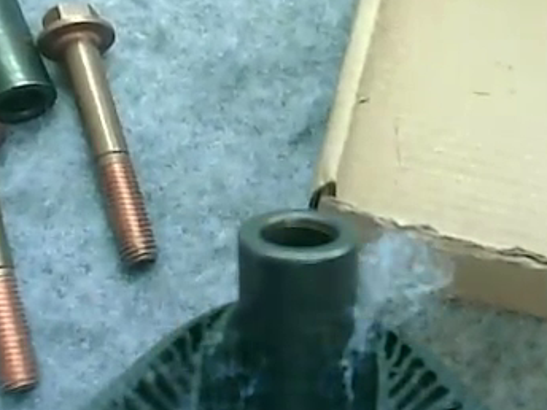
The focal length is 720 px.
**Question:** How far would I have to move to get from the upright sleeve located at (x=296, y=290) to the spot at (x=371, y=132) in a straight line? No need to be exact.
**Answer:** 11 cm

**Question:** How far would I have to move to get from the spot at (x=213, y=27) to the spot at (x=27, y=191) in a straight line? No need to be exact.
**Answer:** 7 cm

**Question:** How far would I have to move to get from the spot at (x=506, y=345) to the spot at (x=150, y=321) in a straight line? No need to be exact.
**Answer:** 9 cm

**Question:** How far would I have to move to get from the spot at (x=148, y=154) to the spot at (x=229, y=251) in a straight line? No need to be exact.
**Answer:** 4 cm

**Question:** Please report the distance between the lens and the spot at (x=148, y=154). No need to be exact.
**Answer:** 20 cm

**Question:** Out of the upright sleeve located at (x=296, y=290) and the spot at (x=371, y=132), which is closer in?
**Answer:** The upright sleeve located at (x=296, y=290)

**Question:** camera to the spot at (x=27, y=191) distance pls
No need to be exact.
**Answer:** 20 cm

